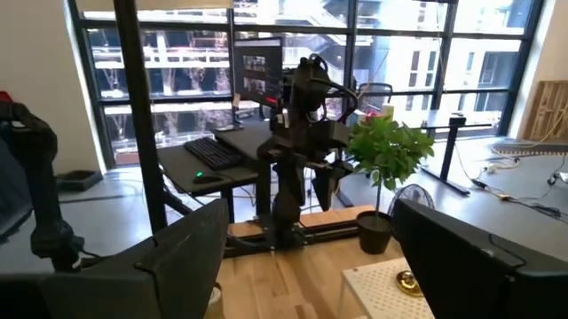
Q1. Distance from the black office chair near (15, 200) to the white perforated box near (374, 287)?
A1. Approx. 3444 millimeters

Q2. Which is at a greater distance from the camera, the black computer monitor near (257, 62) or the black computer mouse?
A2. The black computer monitor

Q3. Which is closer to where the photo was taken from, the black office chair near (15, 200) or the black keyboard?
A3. The black keyboard

